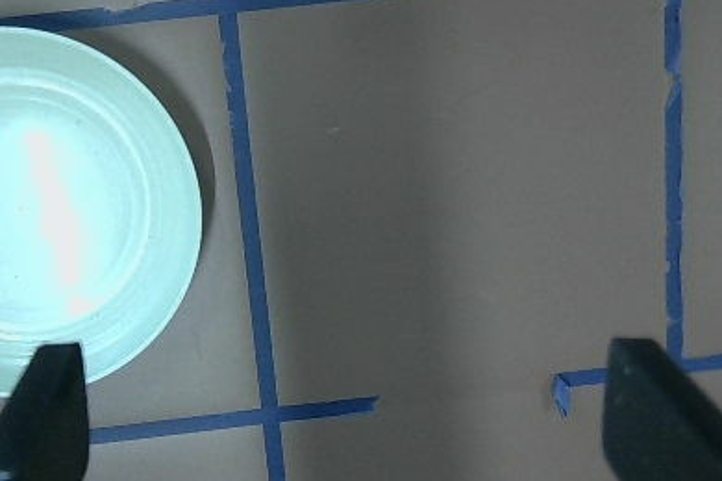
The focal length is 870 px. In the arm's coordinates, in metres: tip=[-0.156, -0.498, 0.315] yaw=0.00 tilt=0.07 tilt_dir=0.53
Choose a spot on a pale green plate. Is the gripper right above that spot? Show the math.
Pale green plate: pixel (10, 195)
Going straight down, the gripper lands at: (280, 126)
Offset right in the picture ≈ -0.146 m
Offset up in the picture ≈ -0.033 m
Picture right, in the arm's axes = (cos(yaw), sin(yaw)) = (cos(0.00), sin(0.00)) = (1.000, 0.000)
Picture up, in the arm's axes = (-sin(yaw), cos(yaw)) = (0.000, 1.000)
Move = offset right × picture right + offset up × picture up = -0.146 × (1.000, 0.000) + (-0.033) × (0.000, 1.000) = (-0.146, -0.033) m
New position = tip + move = (-0.156, -0.498) + (-0.146, -0.033) = (-0.302, -0.531) m
Length of the move = √((-0.146)² + (-0.033)²) = 0.150 m
Lined up (within 0.02 m)? 0.150 ≥ 0.02, so no
